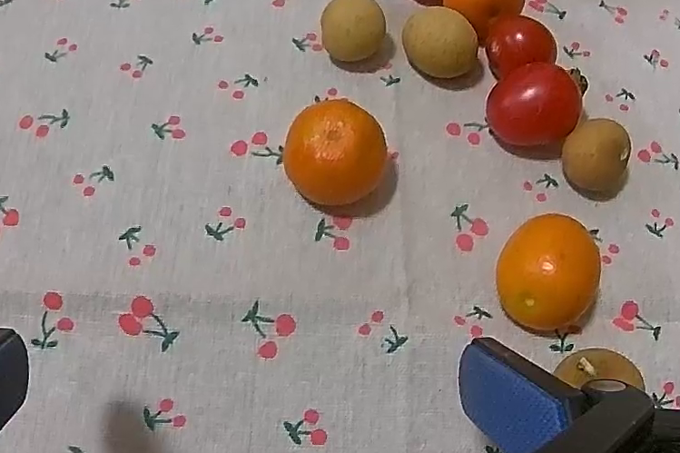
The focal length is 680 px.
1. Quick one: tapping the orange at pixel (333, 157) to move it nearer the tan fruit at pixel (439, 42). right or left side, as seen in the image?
left
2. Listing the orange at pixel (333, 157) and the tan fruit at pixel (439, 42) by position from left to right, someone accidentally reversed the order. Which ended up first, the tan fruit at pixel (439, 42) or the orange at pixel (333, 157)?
the tan fruit
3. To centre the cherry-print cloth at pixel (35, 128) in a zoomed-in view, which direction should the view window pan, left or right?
left
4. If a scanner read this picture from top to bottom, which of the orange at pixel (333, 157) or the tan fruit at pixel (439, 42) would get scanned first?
the tan fruit
